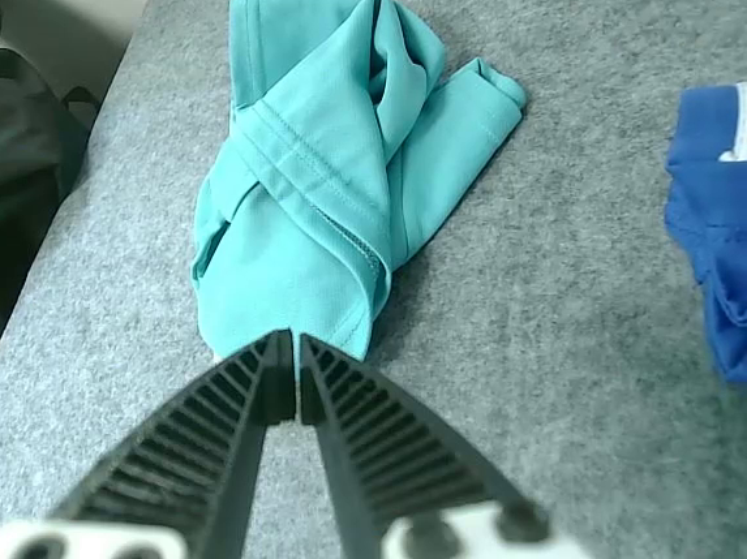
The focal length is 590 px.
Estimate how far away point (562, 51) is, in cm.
27.2
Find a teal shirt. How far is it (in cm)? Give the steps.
Pixel: (343, 168)
Opposite edges: (198, 327), (408, 9)
Size in the image = sqrt((408 - 198)**2 + (327 - 9)**2) = 381 px
Real size ~ 18.4 cm
Depth = focal length * real size / size in the image = 590 * 18.4 / 381 = 28.5 cm
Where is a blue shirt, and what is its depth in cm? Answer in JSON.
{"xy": [708, 233], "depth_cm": 17.8}
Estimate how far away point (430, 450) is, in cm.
9.3
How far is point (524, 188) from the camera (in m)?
0.251
